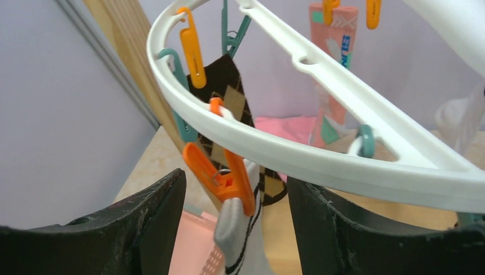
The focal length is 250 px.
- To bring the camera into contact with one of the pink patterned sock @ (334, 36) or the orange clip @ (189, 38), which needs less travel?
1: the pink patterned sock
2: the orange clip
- 2: the orange clip
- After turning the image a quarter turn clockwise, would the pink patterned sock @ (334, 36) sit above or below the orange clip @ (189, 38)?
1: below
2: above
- 1: below
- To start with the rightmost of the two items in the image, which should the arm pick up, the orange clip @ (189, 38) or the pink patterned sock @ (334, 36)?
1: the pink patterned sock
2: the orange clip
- 1: the pink patterned sock
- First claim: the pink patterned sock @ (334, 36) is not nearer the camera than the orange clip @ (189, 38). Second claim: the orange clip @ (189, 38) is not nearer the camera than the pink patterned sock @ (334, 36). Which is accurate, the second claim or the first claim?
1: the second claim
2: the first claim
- 2: the first claim
